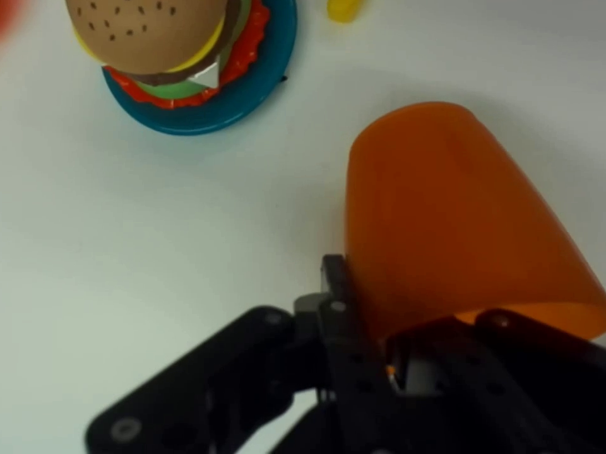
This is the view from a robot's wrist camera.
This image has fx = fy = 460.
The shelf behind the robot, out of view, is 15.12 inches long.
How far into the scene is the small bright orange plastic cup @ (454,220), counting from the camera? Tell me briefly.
5.4 inches.
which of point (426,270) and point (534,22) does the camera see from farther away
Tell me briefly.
Point (534,22) is further.
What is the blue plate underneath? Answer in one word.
Burger
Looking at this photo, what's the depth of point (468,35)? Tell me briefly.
Estimated at 8.4 inches.
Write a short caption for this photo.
Gripper at an orange cup near a toy meal
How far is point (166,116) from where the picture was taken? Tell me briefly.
I'd say 8.3 inches.
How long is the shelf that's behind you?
15.12 inches
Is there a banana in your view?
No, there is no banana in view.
